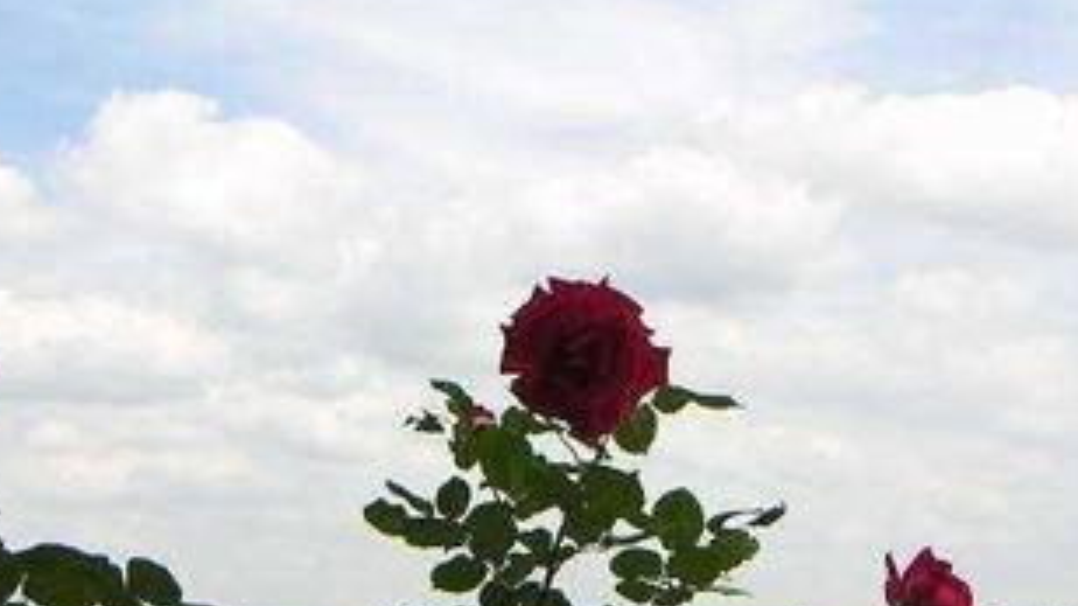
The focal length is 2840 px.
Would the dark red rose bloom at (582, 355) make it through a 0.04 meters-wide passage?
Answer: no
